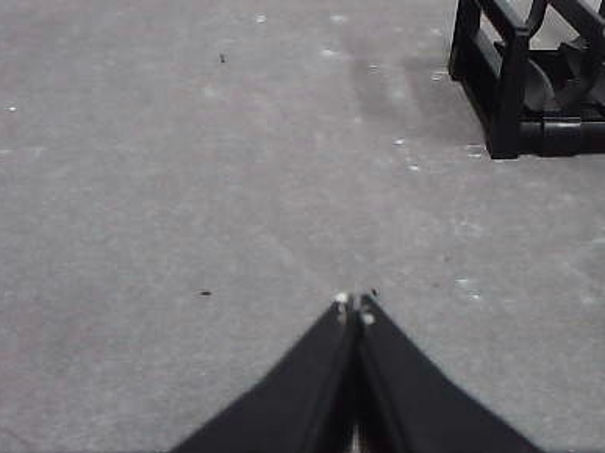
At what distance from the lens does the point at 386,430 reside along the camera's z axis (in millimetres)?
90

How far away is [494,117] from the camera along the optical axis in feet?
1.32

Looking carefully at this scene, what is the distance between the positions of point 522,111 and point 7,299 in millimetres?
279

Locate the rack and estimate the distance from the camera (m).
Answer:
[577, 80], 0.396 m

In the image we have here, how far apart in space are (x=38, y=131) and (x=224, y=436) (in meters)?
0.37

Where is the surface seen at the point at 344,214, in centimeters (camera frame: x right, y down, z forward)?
(2.1, -0.6, 35.8)

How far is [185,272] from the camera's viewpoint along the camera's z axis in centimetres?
32.1

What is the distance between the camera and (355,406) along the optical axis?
119 millimetres

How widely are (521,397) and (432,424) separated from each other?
0.20 m

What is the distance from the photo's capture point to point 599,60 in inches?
14.96

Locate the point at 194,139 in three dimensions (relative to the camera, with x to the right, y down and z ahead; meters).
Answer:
(-0.062, -0.050, 0.413)

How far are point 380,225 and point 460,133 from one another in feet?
0.36

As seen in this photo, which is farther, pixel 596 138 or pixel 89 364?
pixel 596 138

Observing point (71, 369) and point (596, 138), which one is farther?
point (596, 138)

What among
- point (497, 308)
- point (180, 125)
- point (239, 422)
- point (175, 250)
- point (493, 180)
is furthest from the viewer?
point (180, 125)

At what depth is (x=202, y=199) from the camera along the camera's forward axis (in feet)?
1.20

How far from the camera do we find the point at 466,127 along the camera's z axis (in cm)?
43.2

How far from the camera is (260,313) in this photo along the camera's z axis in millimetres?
302
